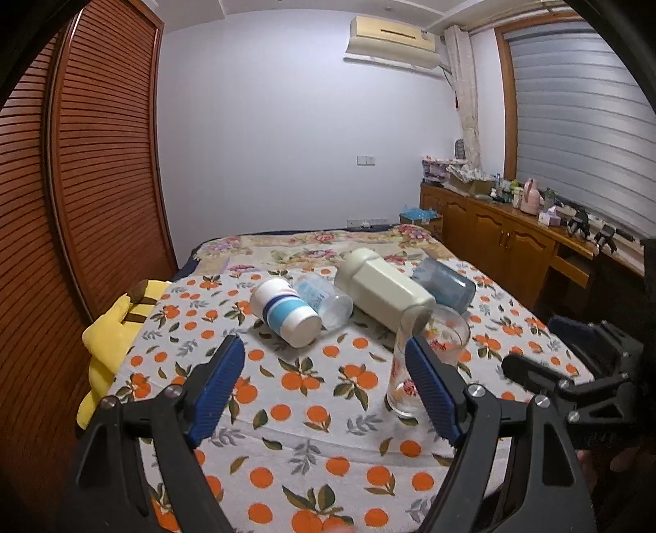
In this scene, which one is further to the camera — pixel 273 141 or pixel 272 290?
pixel 273 141

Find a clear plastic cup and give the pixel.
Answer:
(323, 299)

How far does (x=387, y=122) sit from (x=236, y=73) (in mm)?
1418

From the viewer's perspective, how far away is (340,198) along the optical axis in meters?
2.228

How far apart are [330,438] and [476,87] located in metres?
2.660

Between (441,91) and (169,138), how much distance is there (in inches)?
103.76

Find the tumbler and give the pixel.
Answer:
(445, 342)

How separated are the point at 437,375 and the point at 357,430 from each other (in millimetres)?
167

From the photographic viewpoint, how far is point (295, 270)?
1.669 ft

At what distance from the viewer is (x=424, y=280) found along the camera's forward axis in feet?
1.282

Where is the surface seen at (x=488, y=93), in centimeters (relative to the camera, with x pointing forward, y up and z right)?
(144.8, 158.4, 144.8)

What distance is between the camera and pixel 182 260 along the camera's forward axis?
2189mm

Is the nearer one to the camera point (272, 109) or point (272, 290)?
point (272, 290)

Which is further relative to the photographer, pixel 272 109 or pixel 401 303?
pixel 272 109

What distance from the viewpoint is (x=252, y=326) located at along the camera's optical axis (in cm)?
34.8

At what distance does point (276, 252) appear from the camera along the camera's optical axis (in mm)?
1268

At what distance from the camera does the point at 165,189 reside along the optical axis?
6.091 feet

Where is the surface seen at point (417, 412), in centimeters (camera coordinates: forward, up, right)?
(21.9, -14.5, 9.6)

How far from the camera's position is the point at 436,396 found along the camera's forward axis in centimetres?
7.9
